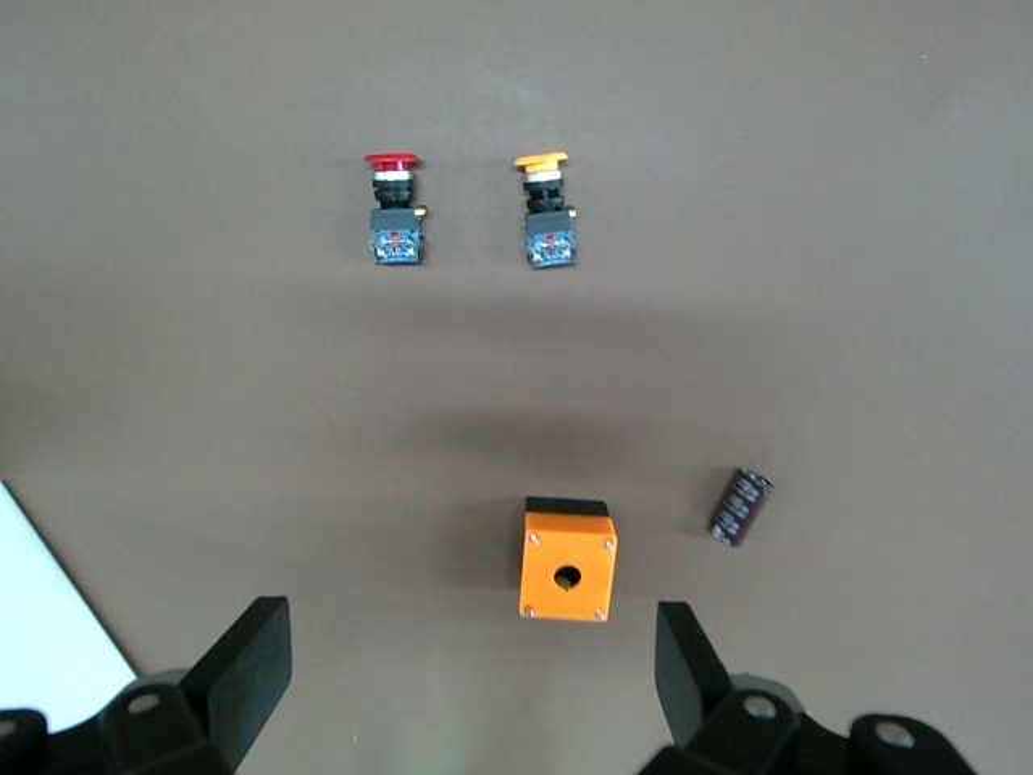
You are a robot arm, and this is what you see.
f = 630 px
If you measured straight from the red-capped button near x=389, y=162 to the orange block near x=568, y=533 with a ruler, what would you get, in mm? Roughly is fine. Say it as you would aloud. Answer: Three hundred six millimetres.
Let me know whether the orange block exceeds 91 millimetres in width. Answer: No.
